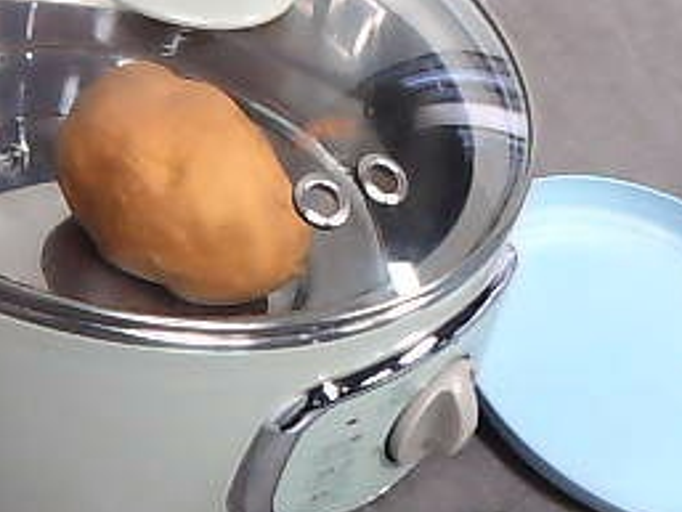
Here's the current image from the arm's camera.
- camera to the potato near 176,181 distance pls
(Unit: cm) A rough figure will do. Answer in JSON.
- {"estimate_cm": 39}
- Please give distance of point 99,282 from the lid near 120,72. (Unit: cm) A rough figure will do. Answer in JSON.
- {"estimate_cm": 7}
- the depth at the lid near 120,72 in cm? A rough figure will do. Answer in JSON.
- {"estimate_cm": 42}
